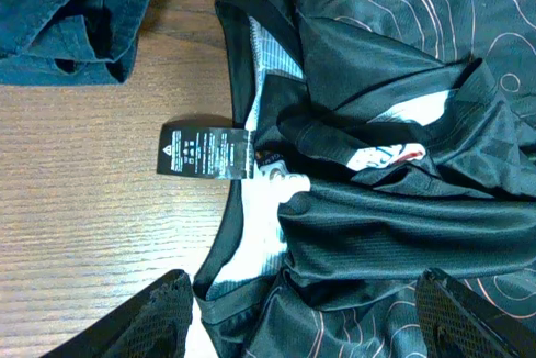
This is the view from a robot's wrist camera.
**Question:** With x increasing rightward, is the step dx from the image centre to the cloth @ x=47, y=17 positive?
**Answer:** No

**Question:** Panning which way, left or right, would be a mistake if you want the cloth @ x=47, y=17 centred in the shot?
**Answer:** Right

